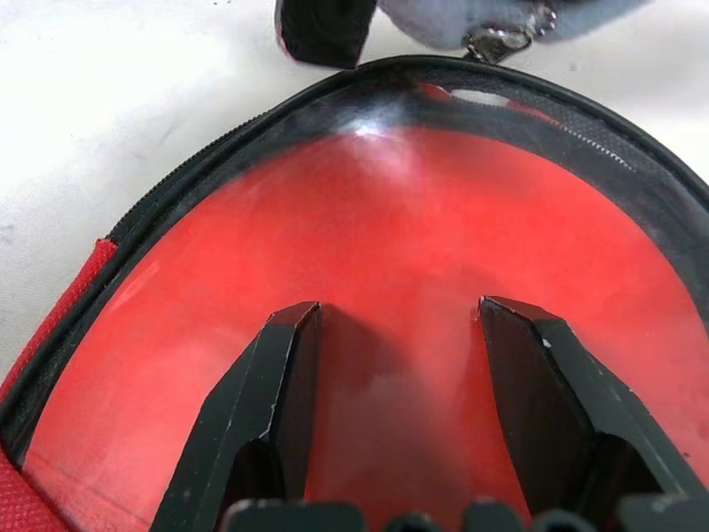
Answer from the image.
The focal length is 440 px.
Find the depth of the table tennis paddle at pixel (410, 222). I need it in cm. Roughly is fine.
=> 12 centimetres.
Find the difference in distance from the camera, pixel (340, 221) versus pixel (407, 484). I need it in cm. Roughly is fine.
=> 3 centimetres.
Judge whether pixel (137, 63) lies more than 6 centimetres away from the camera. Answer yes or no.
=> Yes.
